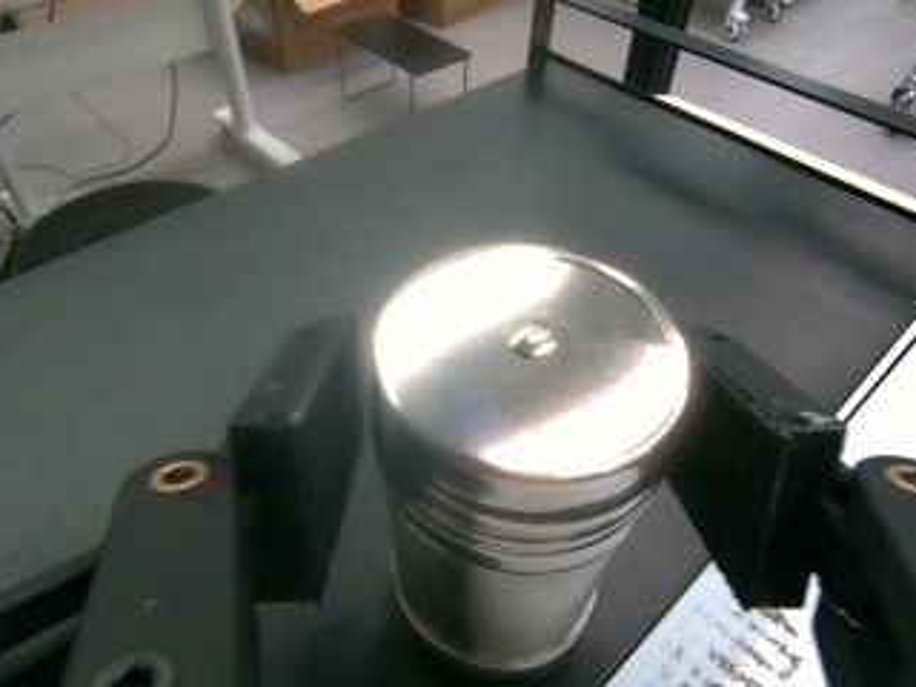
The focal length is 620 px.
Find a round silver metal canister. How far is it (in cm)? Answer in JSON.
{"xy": [530, 353], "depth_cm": 7.7}
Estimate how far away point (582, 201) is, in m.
0.230
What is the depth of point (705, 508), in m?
0.085
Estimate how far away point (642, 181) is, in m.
0.239
